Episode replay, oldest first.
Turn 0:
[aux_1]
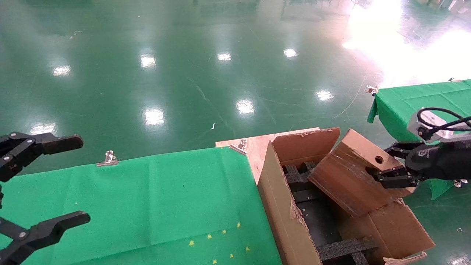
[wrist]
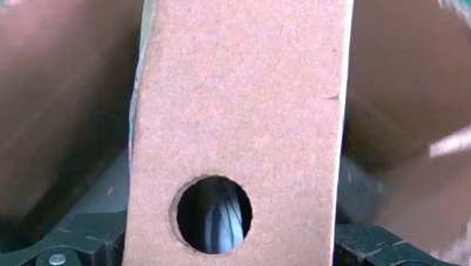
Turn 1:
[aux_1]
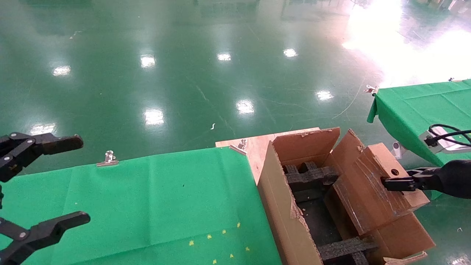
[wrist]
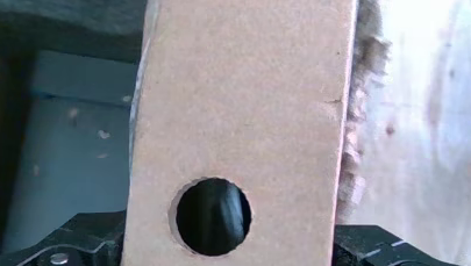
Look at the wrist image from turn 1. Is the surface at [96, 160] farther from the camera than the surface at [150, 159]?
Yes
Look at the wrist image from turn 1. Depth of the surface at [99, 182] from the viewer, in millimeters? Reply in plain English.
I'd say 431 millimeters.
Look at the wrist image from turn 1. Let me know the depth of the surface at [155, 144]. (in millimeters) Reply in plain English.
The depth is 125 millimeters.
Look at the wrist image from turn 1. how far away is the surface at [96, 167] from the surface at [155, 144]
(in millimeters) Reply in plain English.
roughly 325 millimeters
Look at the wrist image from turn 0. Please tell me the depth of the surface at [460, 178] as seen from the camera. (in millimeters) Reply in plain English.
Looks like 361 millimeters.
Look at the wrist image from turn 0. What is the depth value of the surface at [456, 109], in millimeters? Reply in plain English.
386 millimeters or so.
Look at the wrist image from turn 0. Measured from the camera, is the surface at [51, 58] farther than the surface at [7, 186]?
No
